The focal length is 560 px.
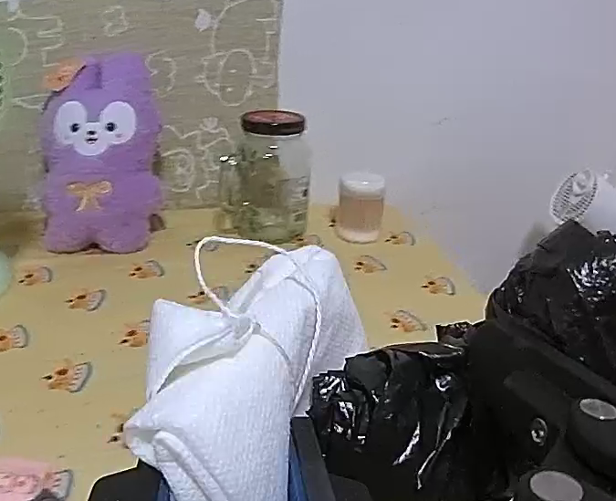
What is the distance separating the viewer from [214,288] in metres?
0.544

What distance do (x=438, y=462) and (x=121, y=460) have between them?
273 mm

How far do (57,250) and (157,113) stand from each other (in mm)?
193

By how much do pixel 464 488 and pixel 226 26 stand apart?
0.628m

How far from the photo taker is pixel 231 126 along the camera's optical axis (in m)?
0.698

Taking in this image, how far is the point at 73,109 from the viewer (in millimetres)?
566

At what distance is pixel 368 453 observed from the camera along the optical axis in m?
0.122

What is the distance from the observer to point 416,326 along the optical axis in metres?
0.508

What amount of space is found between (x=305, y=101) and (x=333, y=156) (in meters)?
0.086

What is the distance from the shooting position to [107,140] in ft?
1.855

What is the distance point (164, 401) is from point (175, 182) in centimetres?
63.9

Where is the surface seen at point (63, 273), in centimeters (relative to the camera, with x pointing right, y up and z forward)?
(-25.3, -2.2, 54.5)

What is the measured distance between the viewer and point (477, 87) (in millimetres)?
770

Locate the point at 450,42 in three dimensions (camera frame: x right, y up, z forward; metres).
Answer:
(0.204, 0.288, 0.730)

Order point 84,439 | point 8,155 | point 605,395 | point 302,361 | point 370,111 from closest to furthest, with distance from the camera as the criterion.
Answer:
1. point 605,395
2. point 302,361
3. point 84,439
4. point 8,155
5. point 370,111

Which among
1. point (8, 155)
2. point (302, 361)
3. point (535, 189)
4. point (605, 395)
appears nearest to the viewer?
point (605, 395)

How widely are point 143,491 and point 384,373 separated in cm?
6.5

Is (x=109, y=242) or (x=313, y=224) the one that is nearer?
(x=109, y=242)

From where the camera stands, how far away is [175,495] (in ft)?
0.287

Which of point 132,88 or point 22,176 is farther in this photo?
point 22,176

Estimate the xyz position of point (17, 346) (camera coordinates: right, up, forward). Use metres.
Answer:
(-0.244, -0.080, 0.426)

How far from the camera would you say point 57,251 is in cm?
58.9

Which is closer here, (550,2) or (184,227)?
(184,227)
